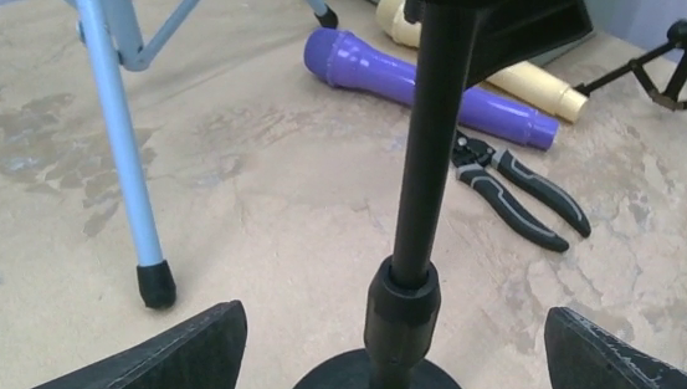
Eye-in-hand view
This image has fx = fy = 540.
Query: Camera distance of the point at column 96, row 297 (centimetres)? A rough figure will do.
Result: ~34 centimetres.
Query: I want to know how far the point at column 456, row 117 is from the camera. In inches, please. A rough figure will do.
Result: ~5 inches.
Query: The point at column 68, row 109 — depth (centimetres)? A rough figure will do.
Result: ~48 centimetres.
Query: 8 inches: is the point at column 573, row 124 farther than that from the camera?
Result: Yes.
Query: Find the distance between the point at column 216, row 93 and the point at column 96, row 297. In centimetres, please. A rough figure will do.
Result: ~22 centimetres.
